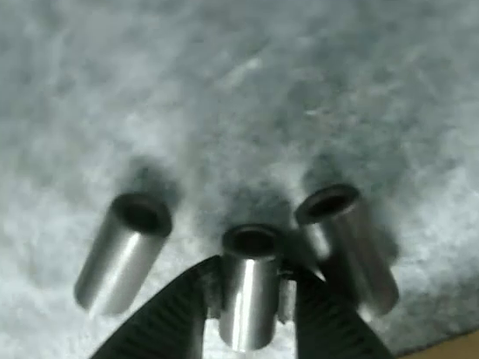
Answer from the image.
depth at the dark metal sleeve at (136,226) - 4.0 inches
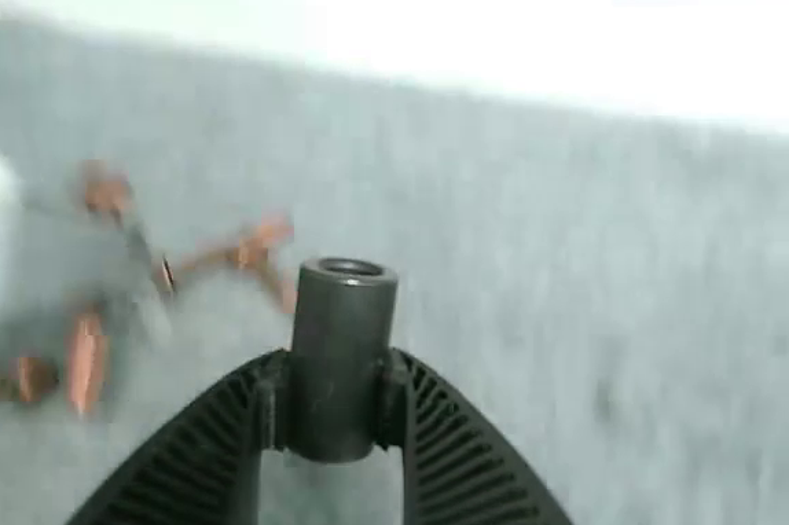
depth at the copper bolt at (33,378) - 9.4 inches
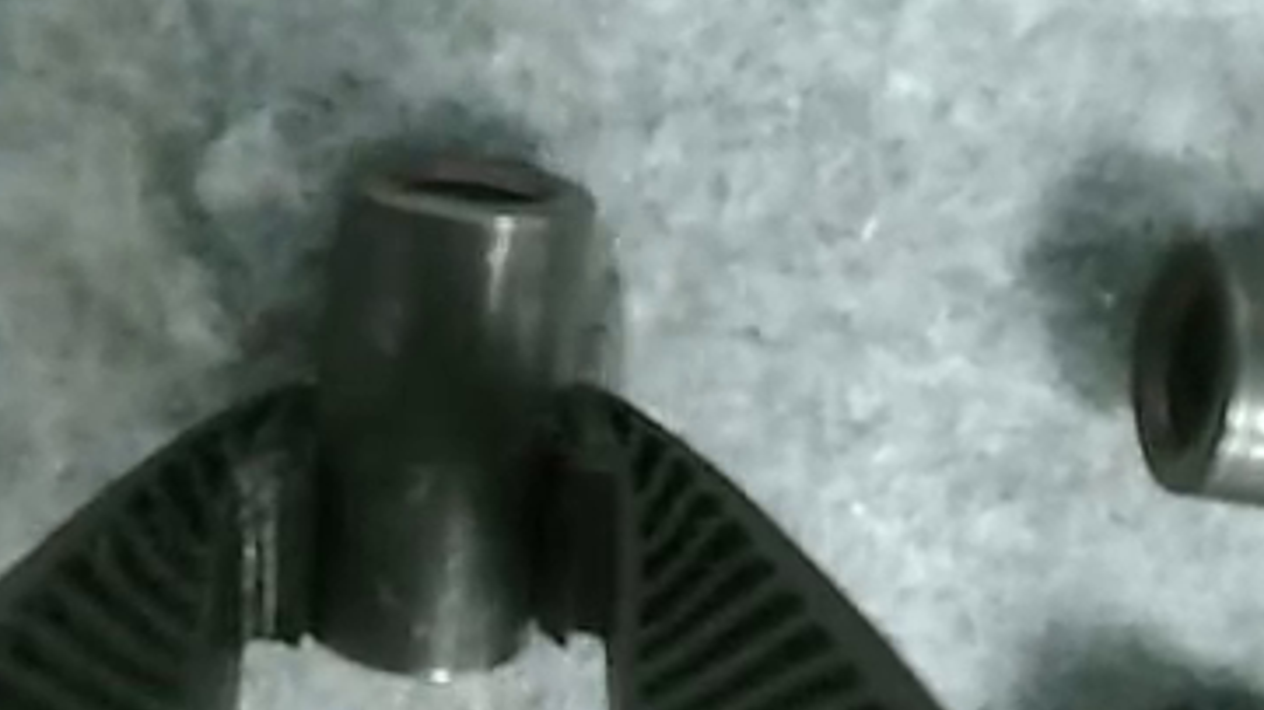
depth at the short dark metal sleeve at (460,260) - 4.1 inches
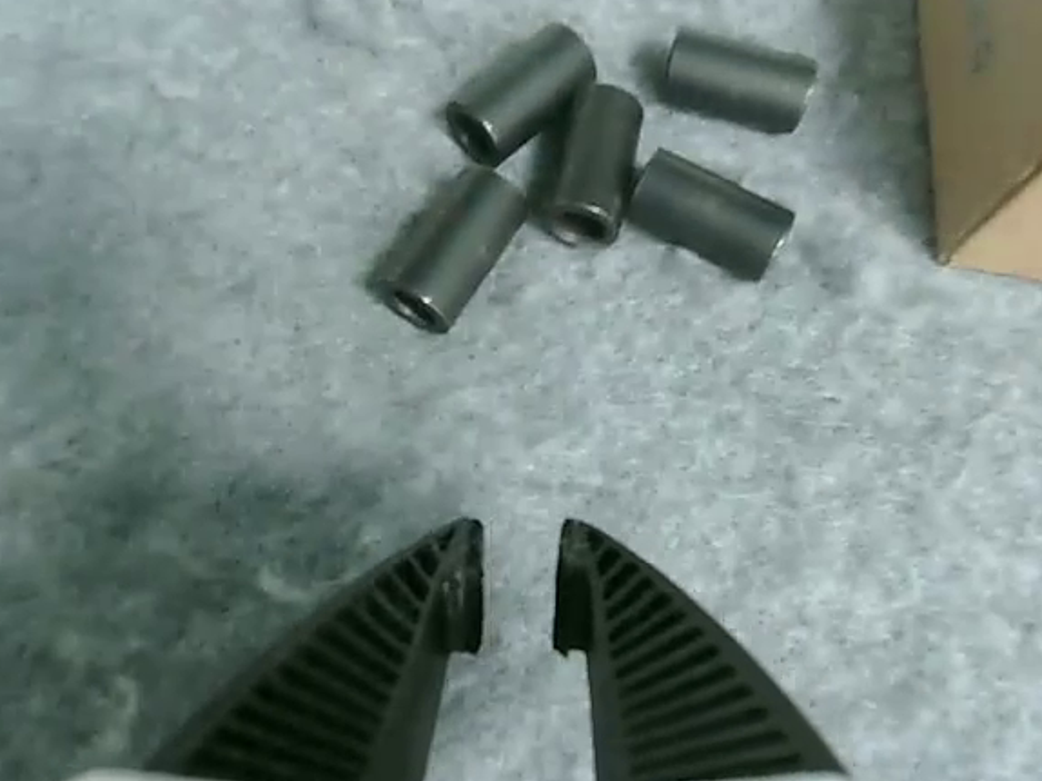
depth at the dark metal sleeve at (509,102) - 7.2 inches
